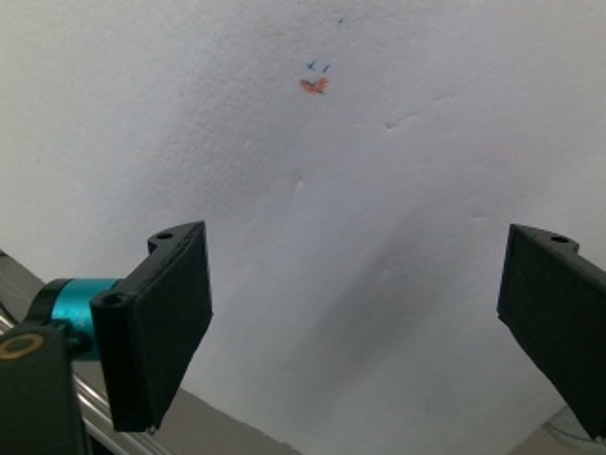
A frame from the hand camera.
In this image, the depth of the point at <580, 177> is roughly 13.0cm.
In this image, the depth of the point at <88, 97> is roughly 15.7cm.
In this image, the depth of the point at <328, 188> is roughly 14.6cm.
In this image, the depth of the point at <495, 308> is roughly 14.4cm.
